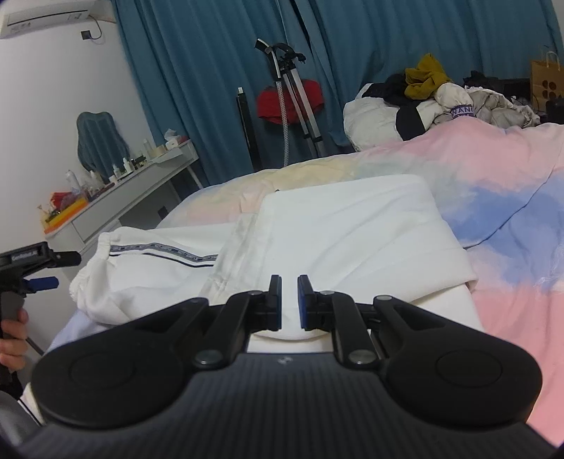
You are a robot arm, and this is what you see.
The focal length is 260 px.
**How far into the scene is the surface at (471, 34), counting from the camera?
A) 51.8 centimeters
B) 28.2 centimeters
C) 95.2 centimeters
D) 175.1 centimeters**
C

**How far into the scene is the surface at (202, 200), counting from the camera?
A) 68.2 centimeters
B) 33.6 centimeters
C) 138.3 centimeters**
A

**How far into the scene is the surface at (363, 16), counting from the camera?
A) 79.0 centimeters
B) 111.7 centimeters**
B

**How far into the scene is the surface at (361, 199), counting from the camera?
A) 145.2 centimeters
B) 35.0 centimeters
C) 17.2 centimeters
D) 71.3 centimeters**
B

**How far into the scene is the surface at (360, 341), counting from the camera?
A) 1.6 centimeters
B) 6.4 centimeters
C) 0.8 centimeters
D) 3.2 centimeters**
B

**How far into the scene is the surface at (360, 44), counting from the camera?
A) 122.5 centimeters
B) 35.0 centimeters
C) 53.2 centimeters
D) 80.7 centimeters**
A

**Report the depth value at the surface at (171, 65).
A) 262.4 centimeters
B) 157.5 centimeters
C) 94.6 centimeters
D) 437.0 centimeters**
B

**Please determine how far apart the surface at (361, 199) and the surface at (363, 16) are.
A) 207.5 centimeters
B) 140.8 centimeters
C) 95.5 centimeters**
B

